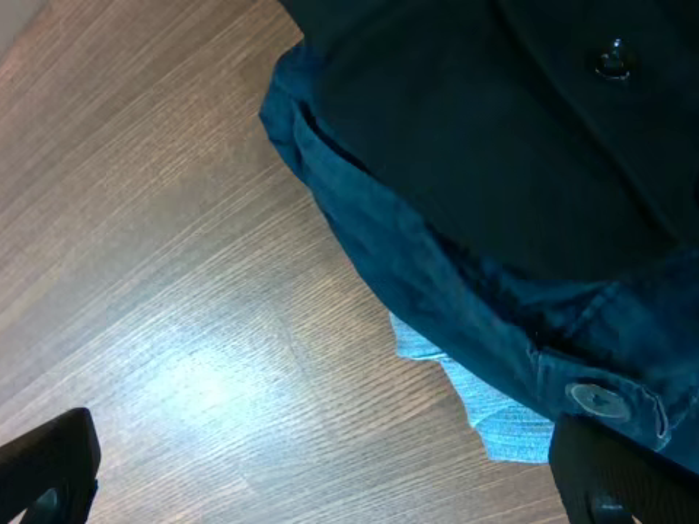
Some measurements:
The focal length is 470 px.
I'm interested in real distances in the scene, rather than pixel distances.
The straight-line distance between pixel column 677, row 502 and pixel column 638, row 270 is 77 mm.
Looking at pixel column 124, row 347 and pixel column 446, row 424, the camera sits closer to pixel column 446, row 424.
In this image, the depth of pixel column 634, row 427 is roughly 140 mm.
Pixel column 482, row 149 and pixel column 446, row 424 sit about 174 mm from each other.
